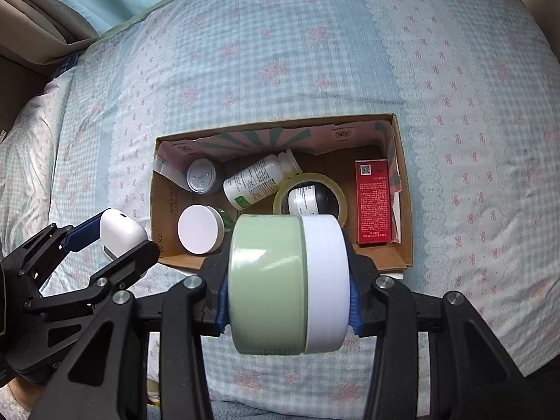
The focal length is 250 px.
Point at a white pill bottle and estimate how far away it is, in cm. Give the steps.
Location: (262, 182)
Endpoints: (227, 199), (295, 160)
Size in the image = sqrt((295 - 227)^2 + (199 - 160)^2) = 78 px
Actual size: about 10.5 cm
Distance from the camera = focal length * actual size / size in the image = 250 * 10.5 / 78 = 33.7 cm
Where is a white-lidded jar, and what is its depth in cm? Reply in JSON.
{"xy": [201, 228], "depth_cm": 31.3}
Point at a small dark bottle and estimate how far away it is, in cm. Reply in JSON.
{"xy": [306, 200], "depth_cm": 29.6}
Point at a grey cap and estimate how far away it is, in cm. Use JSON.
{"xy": [202, 175], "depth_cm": 34.4}
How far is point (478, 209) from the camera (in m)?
0.281
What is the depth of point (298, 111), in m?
0.370
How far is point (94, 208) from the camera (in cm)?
45.3
